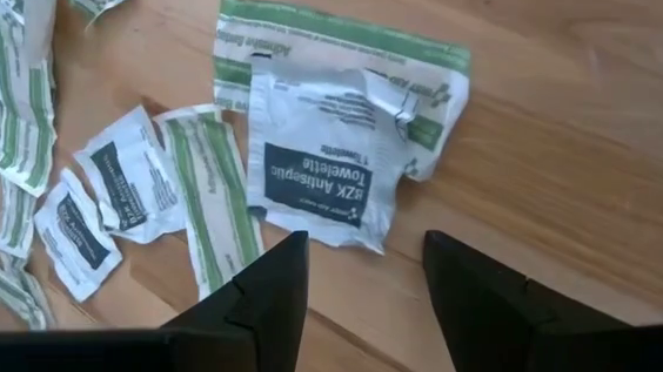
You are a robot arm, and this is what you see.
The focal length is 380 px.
Which is closer to the camera if you compare the point at (432,318) and the point at (249,234)?
[A] the point at (432,318)
[B] the point at (249,234)
A
Which is closer to the camera if you compare the point at (82,121) and the point at (429,148)?
[A] the point at (429,148)
[B] the point at (82,121)
A
Which is closer to the camera if you compare the point at (245,285) and the white towelette packet at pixel (327,170)?
[A] the white towelette packet at pixel (327,170)
[B] the point at (245,285)
B
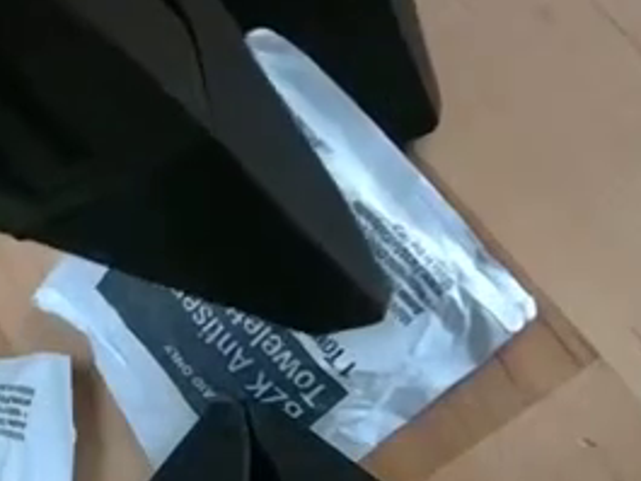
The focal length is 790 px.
Which is closer to the camera if you compare the point at (153,95) and the point at (260,22)?
[A] the point at (153,95)
[B] the point at (260,22)
A
Which is closer to the camera if you compare the point at (388,8) and the point at (8,424)?
[A] the point at (388,8)
[B] the point at (8,424)
A
Which is closer to the camera if you compare the point at (64,138) and the point at (131,371)?
[A] the point at (64,138)
[B] the point at (131,371)
A
